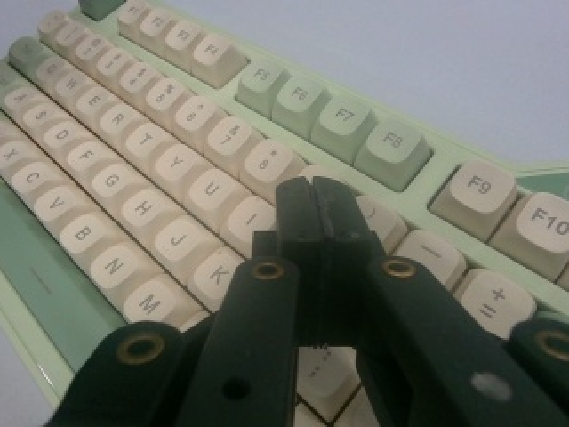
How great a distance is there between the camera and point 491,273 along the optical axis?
96 millimetres

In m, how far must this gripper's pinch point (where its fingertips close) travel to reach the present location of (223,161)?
0.043

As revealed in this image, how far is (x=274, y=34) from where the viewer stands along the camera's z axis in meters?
0.222

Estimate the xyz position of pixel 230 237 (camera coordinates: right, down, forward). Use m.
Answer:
(-0.017, 0.007, 0.119)

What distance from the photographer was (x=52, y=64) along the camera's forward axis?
177 mm

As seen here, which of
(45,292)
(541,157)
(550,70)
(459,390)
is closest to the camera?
(459,390)

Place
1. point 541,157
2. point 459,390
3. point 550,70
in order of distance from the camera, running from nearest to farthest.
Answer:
1. point 459,390
2. point 541,157
3. point 550,70

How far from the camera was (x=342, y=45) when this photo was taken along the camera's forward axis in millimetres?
209

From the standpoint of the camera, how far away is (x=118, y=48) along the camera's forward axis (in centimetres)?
17.0

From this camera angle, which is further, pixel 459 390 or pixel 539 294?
pixel 539 294

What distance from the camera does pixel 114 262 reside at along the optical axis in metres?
0.119

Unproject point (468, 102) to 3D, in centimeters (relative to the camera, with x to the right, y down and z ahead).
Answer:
(8.4, -5.1, 17.6)

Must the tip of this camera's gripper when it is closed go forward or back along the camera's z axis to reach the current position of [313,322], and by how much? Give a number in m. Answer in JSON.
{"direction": "back", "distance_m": 0.033}

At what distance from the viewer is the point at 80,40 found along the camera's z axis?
7.10 inches

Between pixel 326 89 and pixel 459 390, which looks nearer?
pixel 459 390

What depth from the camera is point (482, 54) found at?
19.2cm

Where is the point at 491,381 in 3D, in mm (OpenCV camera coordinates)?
(26, 21, 48)

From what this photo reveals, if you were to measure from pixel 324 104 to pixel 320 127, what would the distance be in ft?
0.036

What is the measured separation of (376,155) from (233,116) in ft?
0.172

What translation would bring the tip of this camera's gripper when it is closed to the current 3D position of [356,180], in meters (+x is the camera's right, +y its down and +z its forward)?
(0.015, -0.017, 0.012)

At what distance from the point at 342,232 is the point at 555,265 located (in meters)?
0.059

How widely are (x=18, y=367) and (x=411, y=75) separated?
20.7cm

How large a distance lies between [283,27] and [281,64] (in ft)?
0.317

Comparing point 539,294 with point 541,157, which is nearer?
point 539,294

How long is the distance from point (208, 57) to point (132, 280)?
9.3cm

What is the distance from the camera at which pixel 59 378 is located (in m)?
0.109

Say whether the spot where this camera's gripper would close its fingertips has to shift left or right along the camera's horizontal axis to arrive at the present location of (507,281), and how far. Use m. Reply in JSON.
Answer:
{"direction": "right", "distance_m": 0.047}
